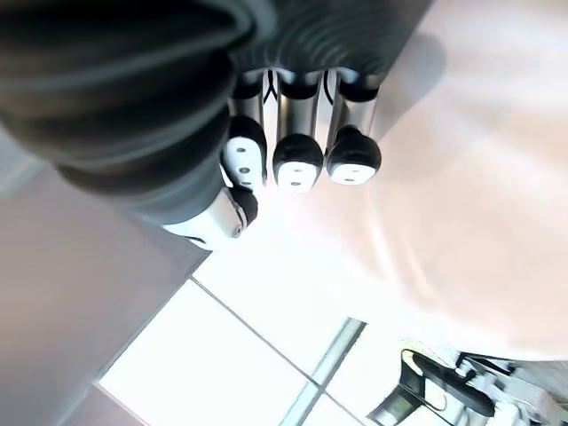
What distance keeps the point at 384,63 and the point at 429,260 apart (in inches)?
6.72

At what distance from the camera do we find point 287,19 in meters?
0.060

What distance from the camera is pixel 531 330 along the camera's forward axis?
196 mm

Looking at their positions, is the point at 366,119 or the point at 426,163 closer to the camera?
the point at 366,119

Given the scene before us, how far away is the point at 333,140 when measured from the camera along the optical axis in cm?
11.2

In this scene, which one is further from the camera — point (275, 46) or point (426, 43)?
point (426, 43)

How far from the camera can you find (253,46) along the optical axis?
6.4 centimetres

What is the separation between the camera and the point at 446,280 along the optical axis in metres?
0.209

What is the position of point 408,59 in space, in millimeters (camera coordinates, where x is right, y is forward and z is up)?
(65, 132, 81)

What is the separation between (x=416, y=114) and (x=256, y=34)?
120mm

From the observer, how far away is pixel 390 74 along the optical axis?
0.139 metres

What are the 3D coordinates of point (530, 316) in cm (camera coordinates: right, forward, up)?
(18.1, 19.0, -6.6)

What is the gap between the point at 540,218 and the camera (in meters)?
0.147

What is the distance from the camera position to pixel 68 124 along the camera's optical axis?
47mm

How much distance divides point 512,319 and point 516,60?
18.1 cm

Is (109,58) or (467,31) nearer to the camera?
(109,58)

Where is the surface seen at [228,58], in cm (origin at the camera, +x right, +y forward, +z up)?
(-1.1, 5.9, 3.7)

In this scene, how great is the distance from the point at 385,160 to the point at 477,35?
0.075m

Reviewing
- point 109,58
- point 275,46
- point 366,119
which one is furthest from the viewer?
point 366,119

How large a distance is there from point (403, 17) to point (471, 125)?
0.099 metres

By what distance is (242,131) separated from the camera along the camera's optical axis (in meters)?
0.092

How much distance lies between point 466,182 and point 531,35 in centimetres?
7.4

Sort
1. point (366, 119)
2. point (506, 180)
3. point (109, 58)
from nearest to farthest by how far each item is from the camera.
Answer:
point (109, 58), point (366, 119), point (506, 180)
